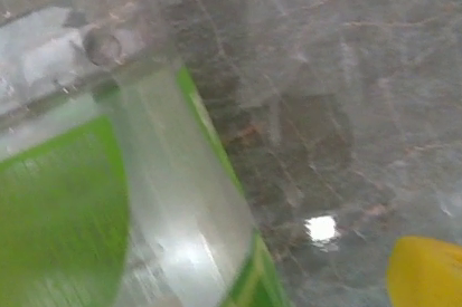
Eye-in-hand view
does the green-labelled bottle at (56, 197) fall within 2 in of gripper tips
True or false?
true
